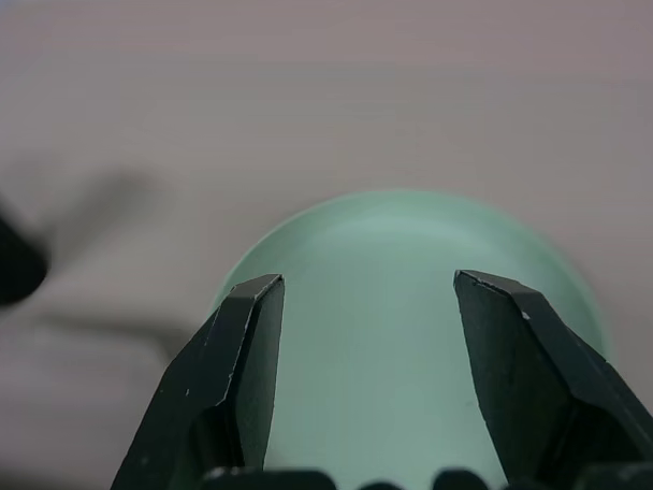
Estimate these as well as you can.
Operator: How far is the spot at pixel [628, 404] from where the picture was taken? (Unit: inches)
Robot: Approx. 2.4 in
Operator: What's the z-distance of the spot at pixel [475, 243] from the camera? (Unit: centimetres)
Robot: Approx. 25.7 cm
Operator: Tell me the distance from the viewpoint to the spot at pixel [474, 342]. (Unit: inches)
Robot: Approx. 3.7 in
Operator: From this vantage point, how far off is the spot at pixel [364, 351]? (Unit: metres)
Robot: Approx. 0.223 m
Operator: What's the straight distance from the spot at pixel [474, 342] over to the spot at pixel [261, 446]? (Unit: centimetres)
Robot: Approx. 5.0 cm
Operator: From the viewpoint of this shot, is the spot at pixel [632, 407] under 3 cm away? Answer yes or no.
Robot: No
